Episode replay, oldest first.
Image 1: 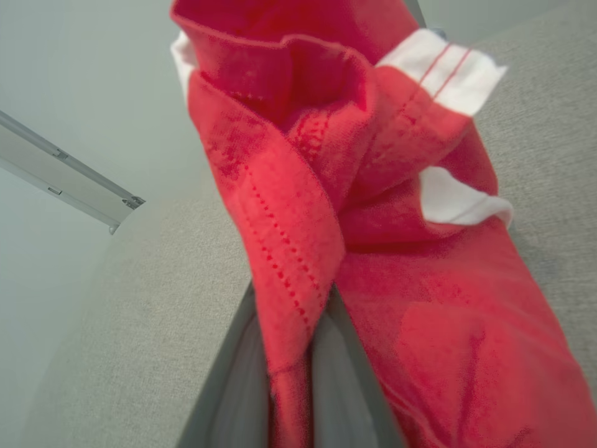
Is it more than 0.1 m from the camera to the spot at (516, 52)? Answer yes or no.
yes
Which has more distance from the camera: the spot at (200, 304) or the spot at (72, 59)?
the spot at (72, 59)
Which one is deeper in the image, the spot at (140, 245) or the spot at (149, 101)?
the spot at (149, 101)
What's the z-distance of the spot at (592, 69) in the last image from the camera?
0.198 m
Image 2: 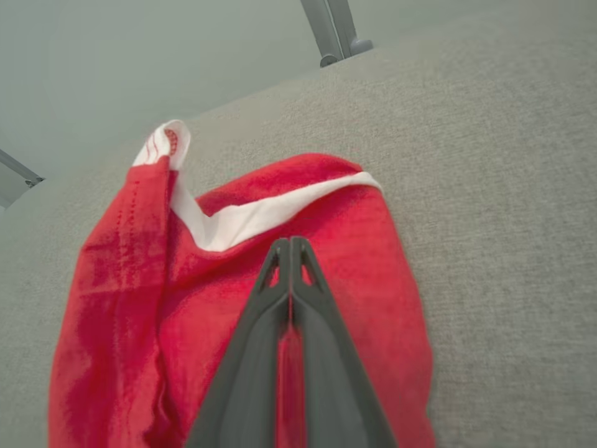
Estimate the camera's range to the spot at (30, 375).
0.214 m
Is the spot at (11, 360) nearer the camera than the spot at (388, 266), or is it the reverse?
the spot at (388, 266)
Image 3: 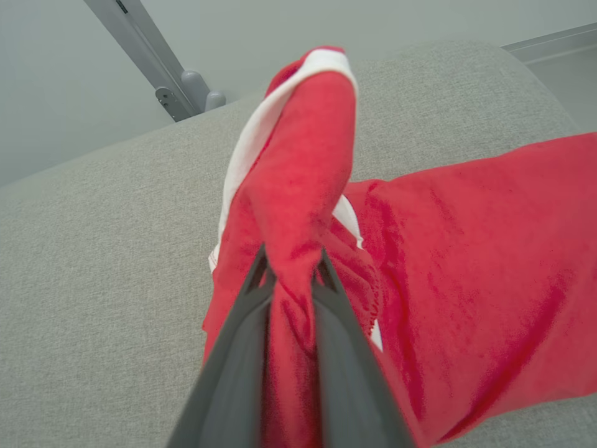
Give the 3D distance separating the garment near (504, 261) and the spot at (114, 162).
0.385 m
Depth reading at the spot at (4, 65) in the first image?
0.672 m
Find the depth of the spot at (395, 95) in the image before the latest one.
0.231 m
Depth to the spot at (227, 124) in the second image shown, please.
0.309 m
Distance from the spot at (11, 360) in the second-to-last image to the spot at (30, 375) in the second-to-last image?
0.040 m
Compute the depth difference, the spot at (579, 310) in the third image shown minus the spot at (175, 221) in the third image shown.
-0.103 m
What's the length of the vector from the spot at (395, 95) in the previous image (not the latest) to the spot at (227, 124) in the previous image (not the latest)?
0.164 m
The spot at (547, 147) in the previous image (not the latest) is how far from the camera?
0.160 m
